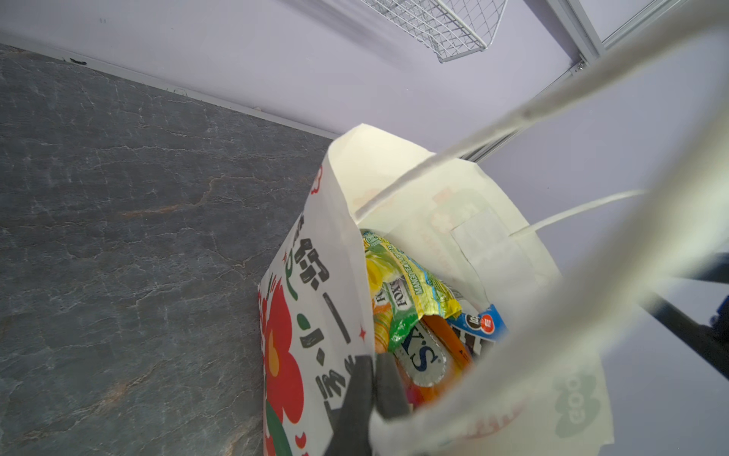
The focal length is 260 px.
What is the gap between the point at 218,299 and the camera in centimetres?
29.9

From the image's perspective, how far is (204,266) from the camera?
305mm

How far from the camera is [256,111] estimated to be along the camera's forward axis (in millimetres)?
450

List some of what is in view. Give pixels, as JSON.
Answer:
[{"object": "white cord handle", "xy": [493, 395]}]

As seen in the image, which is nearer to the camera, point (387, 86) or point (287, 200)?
point (287, 200)

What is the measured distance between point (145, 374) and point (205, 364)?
0.048m

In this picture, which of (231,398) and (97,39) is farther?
(97,39)

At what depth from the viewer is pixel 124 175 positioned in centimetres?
29.9

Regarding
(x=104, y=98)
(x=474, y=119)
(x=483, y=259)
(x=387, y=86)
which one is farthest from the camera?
(x=474, y=119)

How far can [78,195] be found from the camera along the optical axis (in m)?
0.267

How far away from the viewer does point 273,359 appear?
177 millimetres

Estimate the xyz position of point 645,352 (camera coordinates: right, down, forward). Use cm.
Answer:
(52.2, 22.6, 48.3)

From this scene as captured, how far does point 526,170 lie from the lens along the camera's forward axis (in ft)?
2.197

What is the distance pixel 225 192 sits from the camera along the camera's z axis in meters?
0.358

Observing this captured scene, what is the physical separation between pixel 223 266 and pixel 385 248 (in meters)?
0.226

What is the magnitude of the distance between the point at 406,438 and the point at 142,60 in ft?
1.692

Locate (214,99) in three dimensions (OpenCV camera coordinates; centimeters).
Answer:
(-24.9, -18.8, 41.3)

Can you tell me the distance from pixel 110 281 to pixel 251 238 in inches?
5.54
